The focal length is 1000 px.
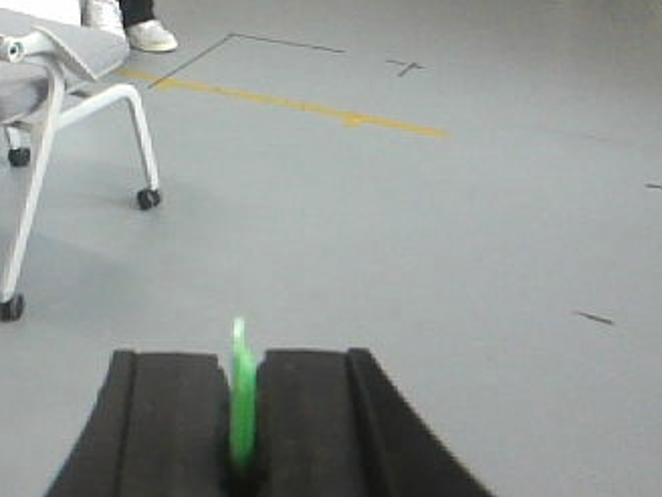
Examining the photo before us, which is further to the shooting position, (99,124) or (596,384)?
(99,124)

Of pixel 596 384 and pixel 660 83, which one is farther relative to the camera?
pixel 660 83

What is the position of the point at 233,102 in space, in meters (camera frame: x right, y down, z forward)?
(-0.276, -0.414, 2.786)

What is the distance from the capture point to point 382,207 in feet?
7.500

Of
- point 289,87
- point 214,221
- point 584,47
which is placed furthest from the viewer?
point 584,47

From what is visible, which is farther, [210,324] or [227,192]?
[227,192]

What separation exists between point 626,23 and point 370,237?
1.700 metres

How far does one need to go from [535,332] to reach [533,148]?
80.1 centimetres

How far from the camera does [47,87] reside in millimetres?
1817

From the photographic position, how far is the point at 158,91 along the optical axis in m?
2.849

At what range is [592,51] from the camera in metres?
3.181

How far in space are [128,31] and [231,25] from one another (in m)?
0.403

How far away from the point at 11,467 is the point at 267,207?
35.94 inches

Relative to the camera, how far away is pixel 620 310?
6.465ft

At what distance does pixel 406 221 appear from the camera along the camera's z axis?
7.336ft

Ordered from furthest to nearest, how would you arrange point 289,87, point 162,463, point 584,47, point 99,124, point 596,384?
1. point 584,47
2. point 289,87
3. point 99,124
4. point 596,384
5. point 162,463

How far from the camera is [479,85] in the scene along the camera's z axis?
2922 millimetres

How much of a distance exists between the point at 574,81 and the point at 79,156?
1454 millimetres

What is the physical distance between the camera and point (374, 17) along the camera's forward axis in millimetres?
3444

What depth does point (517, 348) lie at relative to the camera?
1.854m

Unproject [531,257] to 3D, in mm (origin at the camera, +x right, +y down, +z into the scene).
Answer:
(412, 16, 2122)

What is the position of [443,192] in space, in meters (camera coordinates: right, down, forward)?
(0.259, -0.130, 2.350)

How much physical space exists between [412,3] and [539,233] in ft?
5.384
